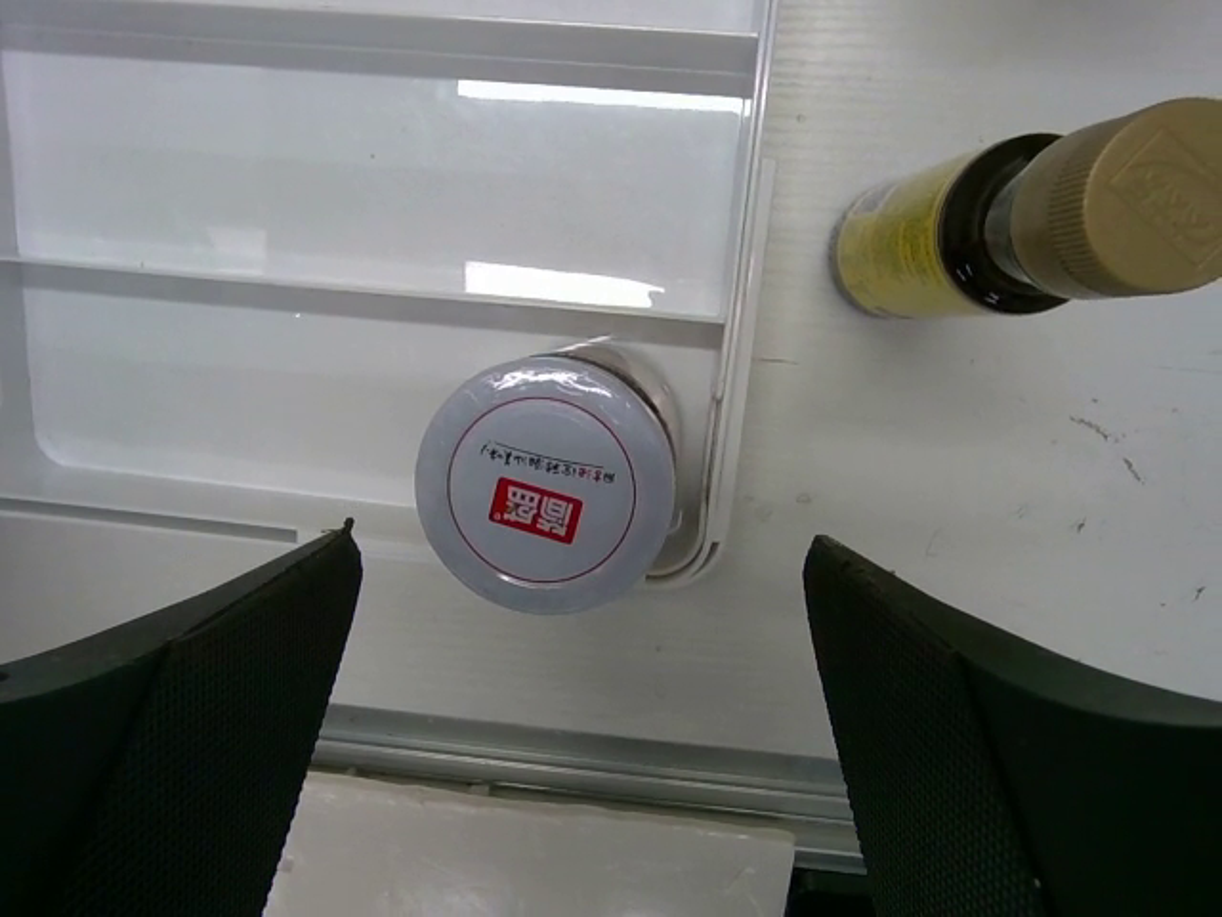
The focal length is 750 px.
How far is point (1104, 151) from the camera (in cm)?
11.1
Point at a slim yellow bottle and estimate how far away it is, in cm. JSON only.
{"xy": [1041, 220], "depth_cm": 12.4}
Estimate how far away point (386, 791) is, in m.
0.32
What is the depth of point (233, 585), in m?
0.11
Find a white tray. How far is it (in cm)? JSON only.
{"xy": [294, 214], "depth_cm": 26.0}
